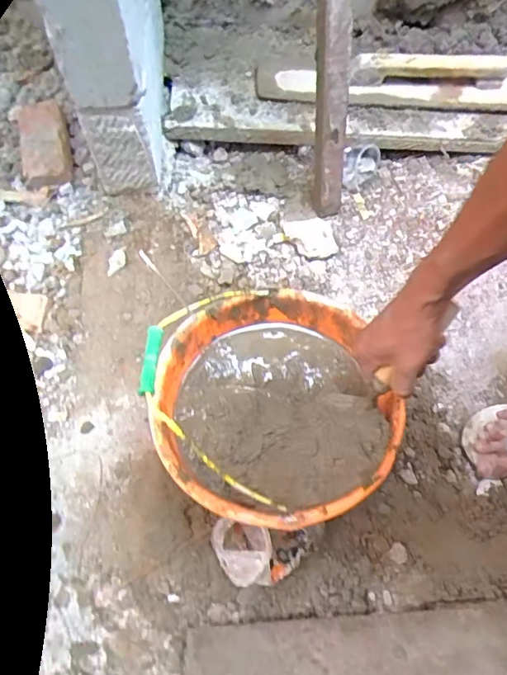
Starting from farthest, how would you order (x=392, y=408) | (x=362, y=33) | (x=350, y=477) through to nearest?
(x=362, y=33) > (x=392, y=408) > (x=350, y=477)

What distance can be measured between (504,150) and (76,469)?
65.3 centimetres

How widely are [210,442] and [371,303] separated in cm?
41.1

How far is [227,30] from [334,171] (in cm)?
46.3

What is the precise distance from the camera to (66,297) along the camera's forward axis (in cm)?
85.2

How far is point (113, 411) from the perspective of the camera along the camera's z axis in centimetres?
77.2

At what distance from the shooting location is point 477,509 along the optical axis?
0.742m

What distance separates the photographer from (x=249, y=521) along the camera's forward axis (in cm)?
53.5

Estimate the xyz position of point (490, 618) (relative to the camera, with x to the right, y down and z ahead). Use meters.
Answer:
(0.298, 0.354, 0.646)

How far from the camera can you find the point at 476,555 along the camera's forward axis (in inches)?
27.96

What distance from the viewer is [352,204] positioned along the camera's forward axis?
0.958 meters

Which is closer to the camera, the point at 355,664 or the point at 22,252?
the point at 355,664

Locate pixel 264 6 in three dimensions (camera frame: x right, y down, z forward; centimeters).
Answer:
(2.3, -67.2, 104.0)

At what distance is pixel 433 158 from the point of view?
992mm

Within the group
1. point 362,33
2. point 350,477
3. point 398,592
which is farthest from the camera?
point 362,33

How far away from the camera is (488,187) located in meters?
0.394

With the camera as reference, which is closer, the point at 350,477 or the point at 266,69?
the point at 350,477

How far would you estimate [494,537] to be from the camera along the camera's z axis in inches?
28.37

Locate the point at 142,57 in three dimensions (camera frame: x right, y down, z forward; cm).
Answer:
(-15.5, -39.2, 71.7)

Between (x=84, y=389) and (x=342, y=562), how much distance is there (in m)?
0.450

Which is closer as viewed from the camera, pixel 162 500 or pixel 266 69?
pixel 162 500

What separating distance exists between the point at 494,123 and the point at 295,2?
1.533ft

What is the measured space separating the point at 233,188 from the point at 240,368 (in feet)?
1.326
